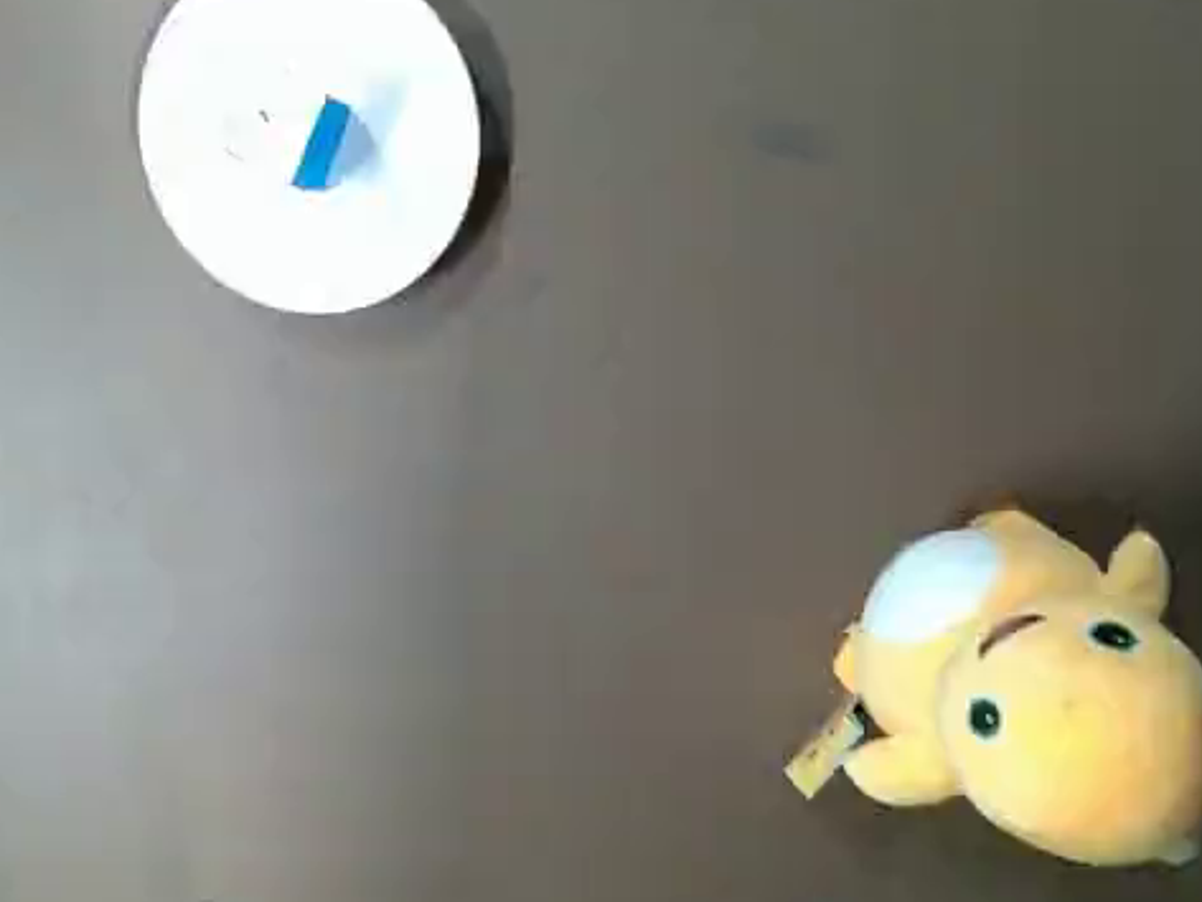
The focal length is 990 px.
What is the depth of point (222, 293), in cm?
56.6
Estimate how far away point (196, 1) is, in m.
0.516
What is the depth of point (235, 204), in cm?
54.3
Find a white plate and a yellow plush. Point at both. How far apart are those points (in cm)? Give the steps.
White plate: pixel (265, 39), depth ≈ 52.4 cm
Yellow plush: pixel (1022, 679), depth ≈ 40.2 cm
Offset in the image plane ≈ 48.3 cm
Depth offset = 52.4 − 40.2 = 12.2 cm
Straight-line distance = √(offset in the image plane² + depth offset²) = √(48.3² + 12.2²) = 49.8 cm
